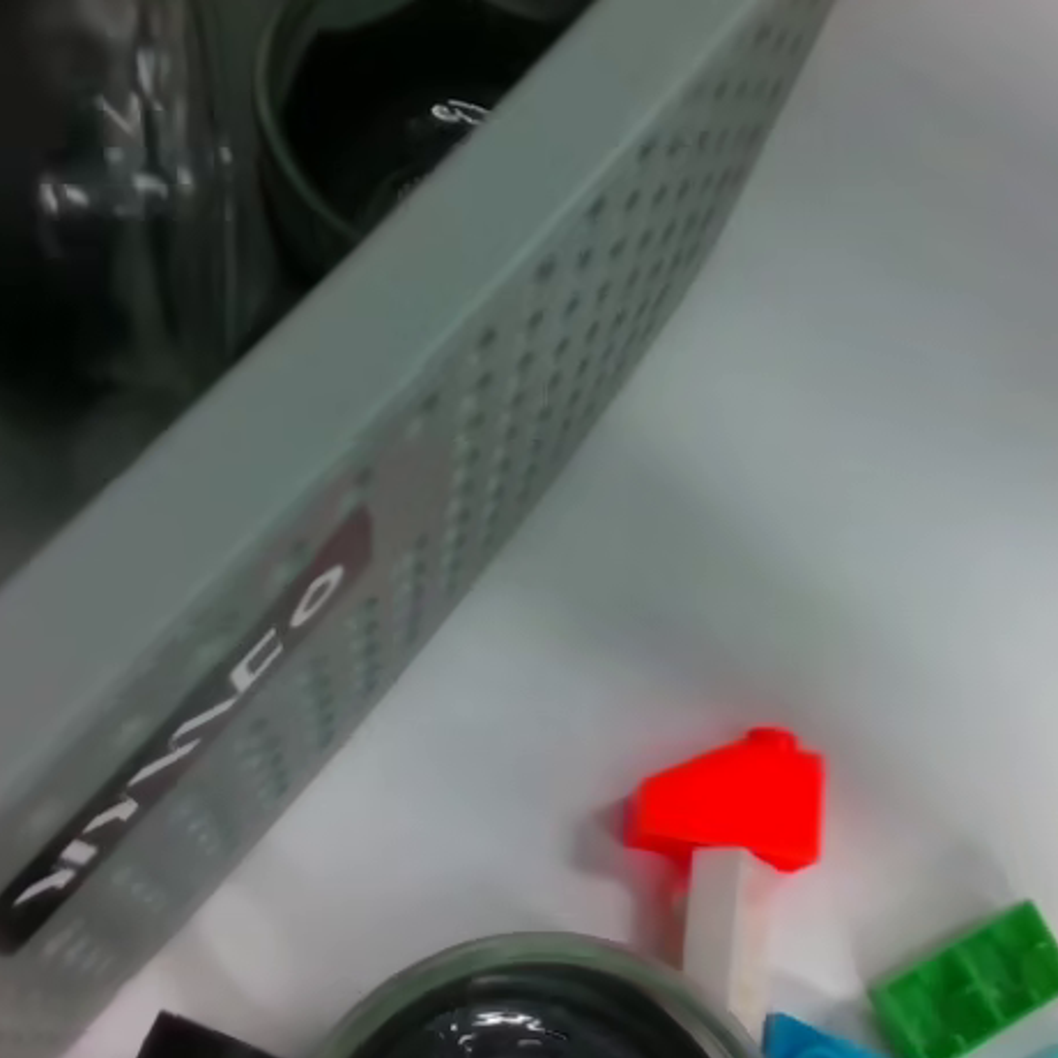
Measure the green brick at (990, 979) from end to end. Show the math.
True span ≈ 3.3 cm
Endpoints: (889, 1037), (1055, 943)
Span in pixels = √((1055 − 889)² + (1037 − 943)²) = 191 px
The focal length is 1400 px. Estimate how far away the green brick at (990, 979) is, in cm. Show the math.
Distance from the camera = focal length × true span ÷ span in pixels = 1400 × 3.3 ÷ 191 = 24.2 cm
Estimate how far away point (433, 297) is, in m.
0.105
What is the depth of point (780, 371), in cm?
28.7
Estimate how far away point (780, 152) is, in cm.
30.5
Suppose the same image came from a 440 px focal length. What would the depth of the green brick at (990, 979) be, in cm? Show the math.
Distance from the camera = focal length × true span ÷ span in pixels = 440 × 3.3 ÷ 191 = 7.6 cm
